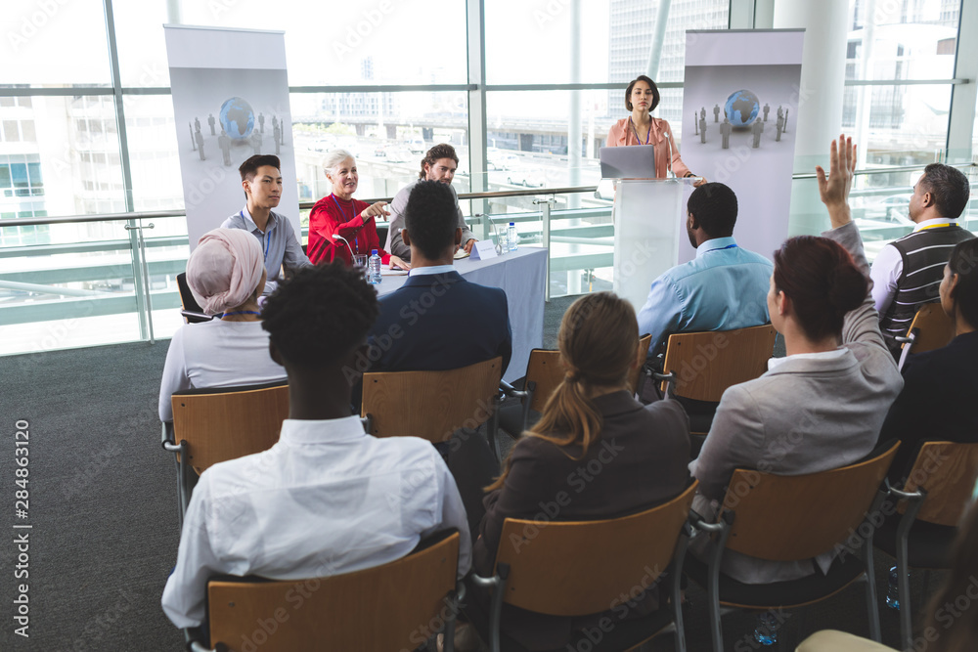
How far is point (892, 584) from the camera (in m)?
2.37
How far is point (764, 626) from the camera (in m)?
2.20
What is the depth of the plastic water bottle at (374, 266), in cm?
373.9
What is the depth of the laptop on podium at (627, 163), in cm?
468.4
